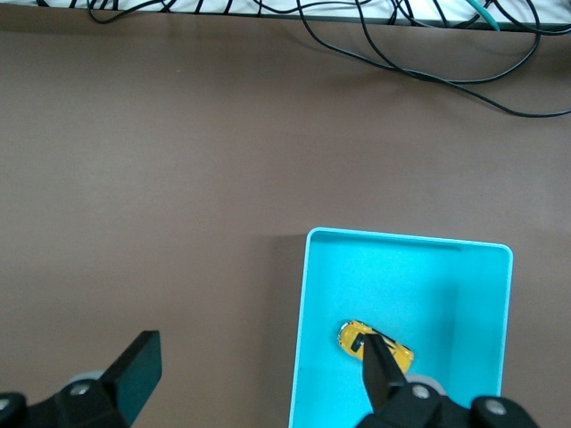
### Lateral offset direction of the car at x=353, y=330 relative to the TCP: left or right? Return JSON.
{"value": "right"}

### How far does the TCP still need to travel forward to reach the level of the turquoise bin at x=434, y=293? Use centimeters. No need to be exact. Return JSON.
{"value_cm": 32}

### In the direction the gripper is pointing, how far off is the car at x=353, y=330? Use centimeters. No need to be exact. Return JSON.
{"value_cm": 29}

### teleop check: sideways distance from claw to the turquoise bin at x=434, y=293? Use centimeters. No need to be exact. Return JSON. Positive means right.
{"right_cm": 23}

